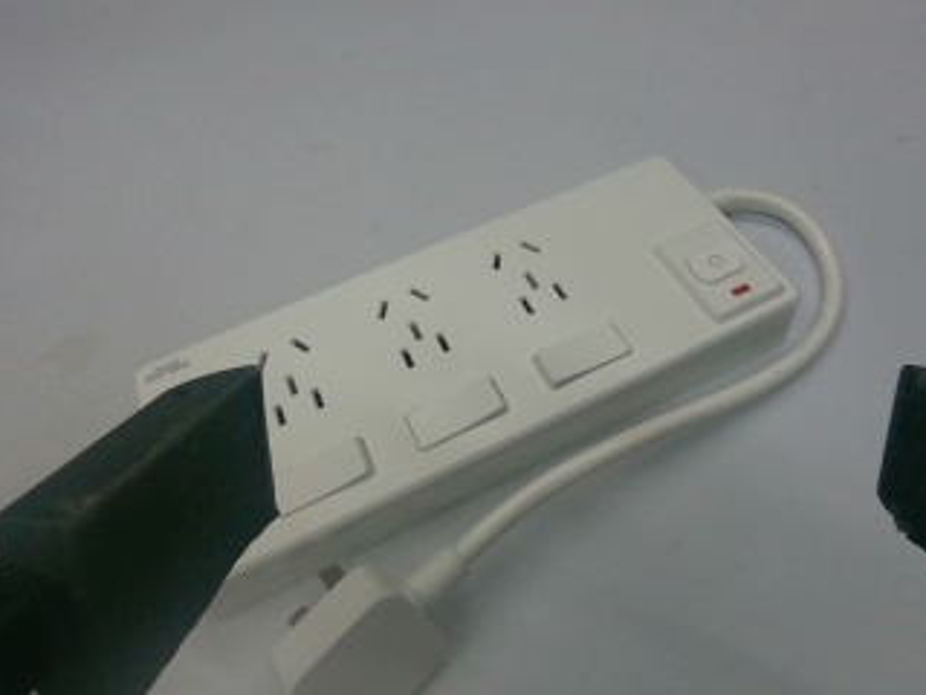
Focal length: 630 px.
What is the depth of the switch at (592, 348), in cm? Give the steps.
Physical size ≈ 2.9 cm
Edges: (542, 372), (621, 335)
Size in pixels = sqrt((621 - 542)^2 + (372 - 335)^2) = 87 px
Depth = focal length * physical size / size in pixels = 630 * 2.9 / 87 = 21.0 cm
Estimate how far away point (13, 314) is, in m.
0.267
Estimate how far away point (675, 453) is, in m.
0.207
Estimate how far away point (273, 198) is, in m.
0.295
